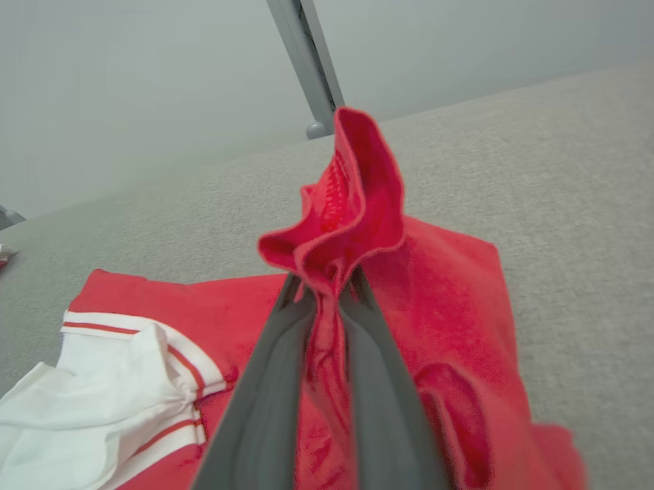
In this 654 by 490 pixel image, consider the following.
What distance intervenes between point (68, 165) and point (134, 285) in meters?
0.753

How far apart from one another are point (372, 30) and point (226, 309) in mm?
494

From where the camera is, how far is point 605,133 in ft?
0.718

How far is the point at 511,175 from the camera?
218 mm

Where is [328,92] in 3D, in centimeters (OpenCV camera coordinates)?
(0.3, -28.1, 60.6)

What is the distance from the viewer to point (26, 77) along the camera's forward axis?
62.1 centimetres

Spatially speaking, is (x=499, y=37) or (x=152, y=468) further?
(x=499, y=37)

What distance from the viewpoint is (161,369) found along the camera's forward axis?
6.72 inches

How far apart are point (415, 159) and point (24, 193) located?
1079mm

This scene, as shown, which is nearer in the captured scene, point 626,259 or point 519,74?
point 626,259

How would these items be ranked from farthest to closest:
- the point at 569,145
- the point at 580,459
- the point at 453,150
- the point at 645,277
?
the point at 453,150, the point at 569,145, the point at 645,277, the point at 580,459

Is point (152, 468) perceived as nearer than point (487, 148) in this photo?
Yes

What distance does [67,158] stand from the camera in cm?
76.6

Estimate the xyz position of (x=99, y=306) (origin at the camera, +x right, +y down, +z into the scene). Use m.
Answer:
(-0.164, 0.044, 0.237)

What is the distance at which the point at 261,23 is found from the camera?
515 millimetres

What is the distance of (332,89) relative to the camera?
1.920 ft

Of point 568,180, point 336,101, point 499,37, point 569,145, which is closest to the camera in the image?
point 568,180

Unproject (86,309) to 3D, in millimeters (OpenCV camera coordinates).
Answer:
(-174, 47, 239)

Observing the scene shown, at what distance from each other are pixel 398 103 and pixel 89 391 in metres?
0.586

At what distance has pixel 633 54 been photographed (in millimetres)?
475

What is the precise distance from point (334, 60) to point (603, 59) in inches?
16.51

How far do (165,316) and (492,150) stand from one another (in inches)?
10.12

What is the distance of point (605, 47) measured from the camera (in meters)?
0.476
